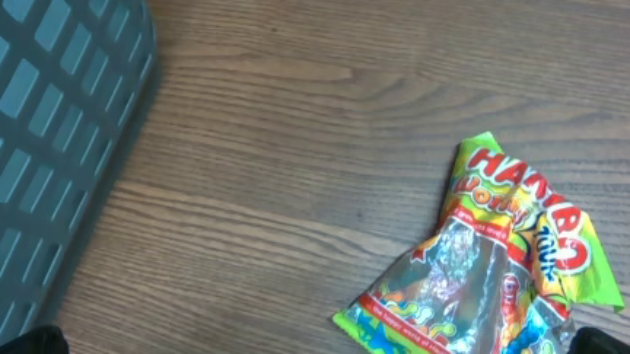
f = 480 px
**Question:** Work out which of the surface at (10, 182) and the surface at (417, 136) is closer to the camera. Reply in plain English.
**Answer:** Should be the surface at (10, 182).

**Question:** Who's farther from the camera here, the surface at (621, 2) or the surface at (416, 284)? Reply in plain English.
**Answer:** The surface at (621, 2) is more distant.

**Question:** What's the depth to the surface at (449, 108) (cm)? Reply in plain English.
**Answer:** Looks like 34.6 centimeters.

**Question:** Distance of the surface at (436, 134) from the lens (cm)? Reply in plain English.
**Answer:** The depth is 34.1 centimeters.

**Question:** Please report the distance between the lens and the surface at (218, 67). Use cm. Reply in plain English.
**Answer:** The depth is 37.5 centimeters.

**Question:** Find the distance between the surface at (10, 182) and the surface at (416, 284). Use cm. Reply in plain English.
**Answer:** ~22.1 centimeters

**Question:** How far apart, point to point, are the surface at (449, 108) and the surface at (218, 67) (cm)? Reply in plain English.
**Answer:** Roughly 18.1 centimeters in a straight line.

